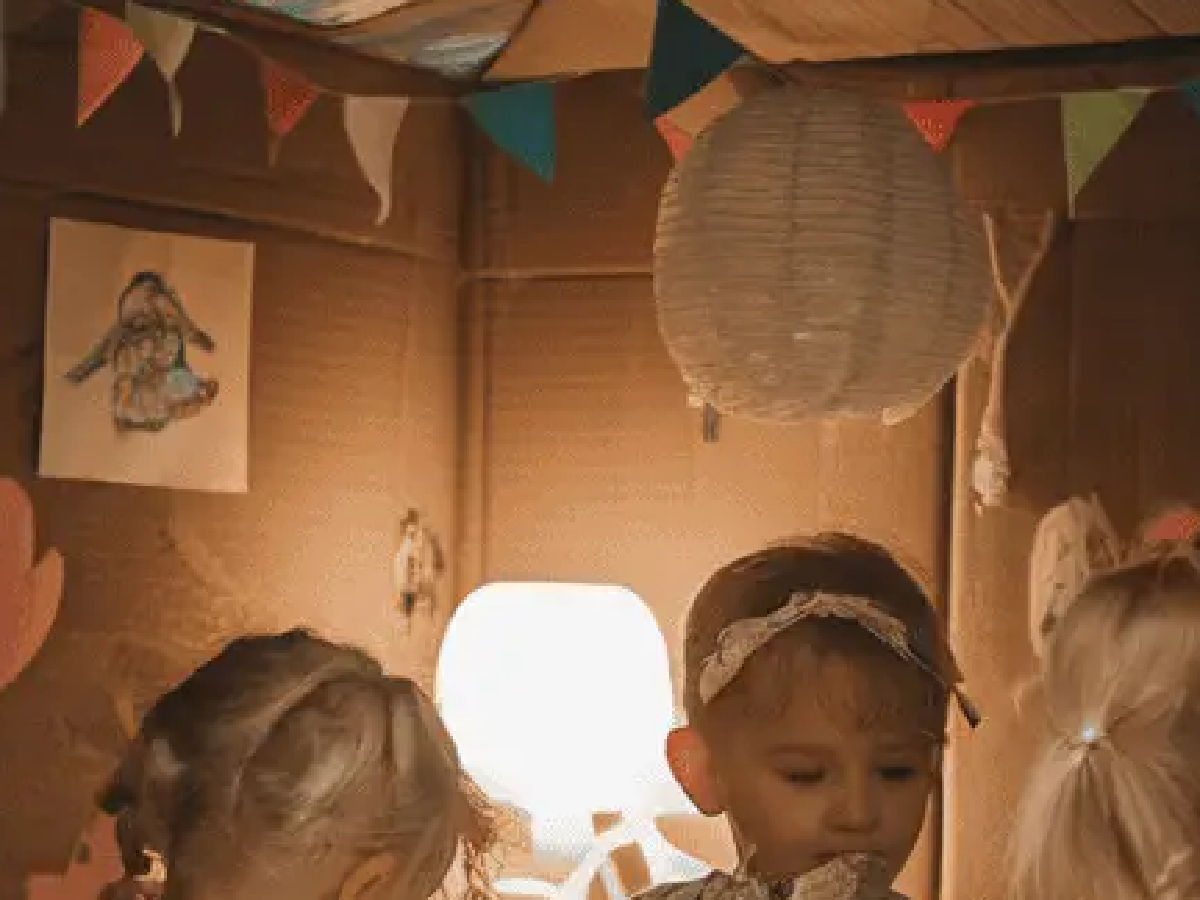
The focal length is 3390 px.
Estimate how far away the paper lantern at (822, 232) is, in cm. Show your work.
Opposite edges: (822, 82), (822, 423)
Actual span ≈ 28.2 cm
Apparent span = 423 - 82 = 341 px
Distance from the camera = focal length × actual span / apparent span = 3390 × 28.2 / 341 = 280.3 cm
